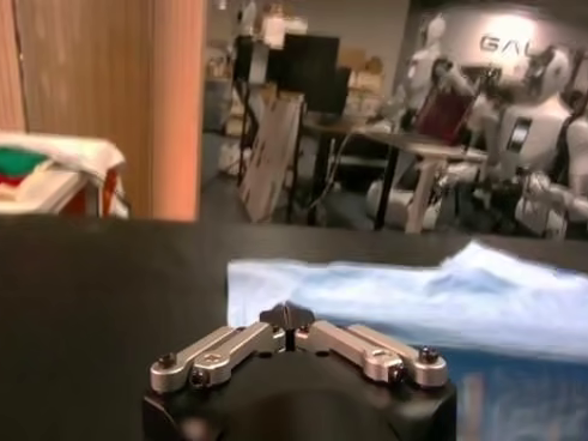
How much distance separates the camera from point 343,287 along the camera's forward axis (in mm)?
478

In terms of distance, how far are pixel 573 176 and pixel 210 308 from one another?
2.004 meters

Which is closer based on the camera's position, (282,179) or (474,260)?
(474,260)

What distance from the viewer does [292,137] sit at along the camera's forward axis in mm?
2463

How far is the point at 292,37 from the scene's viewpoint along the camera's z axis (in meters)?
2.194

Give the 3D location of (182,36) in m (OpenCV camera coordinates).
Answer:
(-0.417, -0.687, 1.442)

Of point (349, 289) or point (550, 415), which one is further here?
point (349, 289)

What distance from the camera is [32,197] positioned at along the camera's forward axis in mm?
624

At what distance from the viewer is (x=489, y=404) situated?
0.335 m

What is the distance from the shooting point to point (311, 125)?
2.405m

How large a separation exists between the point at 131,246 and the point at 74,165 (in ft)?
1.409

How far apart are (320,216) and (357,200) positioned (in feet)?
2.444

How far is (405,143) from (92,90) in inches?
54.66

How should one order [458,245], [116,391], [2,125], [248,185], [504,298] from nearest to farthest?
[116,391] → [504,298] → [458,245] → [2,125] → [248,185]

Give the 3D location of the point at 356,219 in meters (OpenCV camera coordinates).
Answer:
(0.510, -0.005, 3.294)

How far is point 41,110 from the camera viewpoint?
1.525 meters

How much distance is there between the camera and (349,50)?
652.1 centimetres

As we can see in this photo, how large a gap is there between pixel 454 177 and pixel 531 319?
184.2 centimetres

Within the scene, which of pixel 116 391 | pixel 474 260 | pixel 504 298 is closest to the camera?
pixel 116 391

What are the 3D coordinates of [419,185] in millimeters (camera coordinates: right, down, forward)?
(602, -170, 1928)

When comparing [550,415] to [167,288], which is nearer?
[550,415]

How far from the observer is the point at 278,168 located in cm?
265.3

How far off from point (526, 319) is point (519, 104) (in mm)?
1893
